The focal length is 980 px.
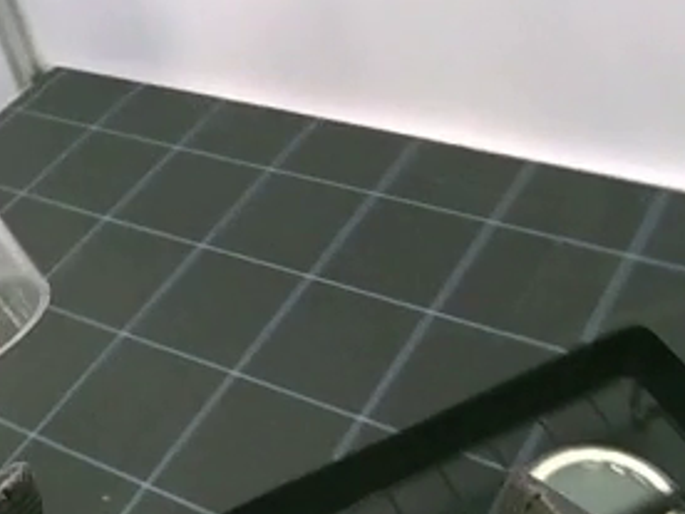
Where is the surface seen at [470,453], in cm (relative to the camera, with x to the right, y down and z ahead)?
(8.1, 12.5, 61.3)

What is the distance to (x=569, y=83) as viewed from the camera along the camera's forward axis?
78.5 cm

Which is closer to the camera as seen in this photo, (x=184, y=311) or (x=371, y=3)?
(x=184, y=311)

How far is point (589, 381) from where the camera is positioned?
0.601m

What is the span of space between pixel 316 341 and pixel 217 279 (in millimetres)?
112

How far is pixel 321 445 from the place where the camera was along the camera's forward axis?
2.081ft

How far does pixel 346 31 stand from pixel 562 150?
0.684 ft

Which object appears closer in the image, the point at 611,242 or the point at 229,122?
the point at 611,242

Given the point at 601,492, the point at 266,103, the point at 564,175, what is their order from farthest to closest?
the point at 266,103
the point at 564,175
the point at 601,492

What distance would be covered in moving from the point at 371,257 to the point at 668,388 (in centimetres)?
26.4

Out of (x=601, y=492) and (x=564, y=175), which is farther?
(x=564, y=175)

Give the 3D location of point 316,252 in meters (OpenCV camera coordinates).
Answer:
(-0.021, -0.003, 0.779)

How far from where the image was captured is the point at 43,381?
70.8cm

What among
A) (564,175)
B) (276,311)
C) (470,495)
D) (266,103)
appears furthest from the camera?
(266,103)

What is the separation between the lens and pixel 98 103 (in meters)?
0.990

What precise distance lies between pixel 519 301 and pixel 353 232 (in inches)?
6.01

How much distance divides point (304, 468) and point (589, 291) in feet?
0.808

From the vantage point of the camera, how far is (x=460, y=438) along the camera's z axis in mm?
577

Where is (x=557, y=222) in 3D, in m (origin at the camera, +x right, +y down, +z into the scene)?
(0.165, -0.025, 0.772)

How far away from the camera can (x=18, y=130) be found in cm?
97.5

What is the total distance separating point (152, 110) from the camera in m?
0.965

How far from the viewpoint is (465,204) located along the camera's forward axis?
0.801m

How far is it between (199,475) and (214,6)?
1.532 feet
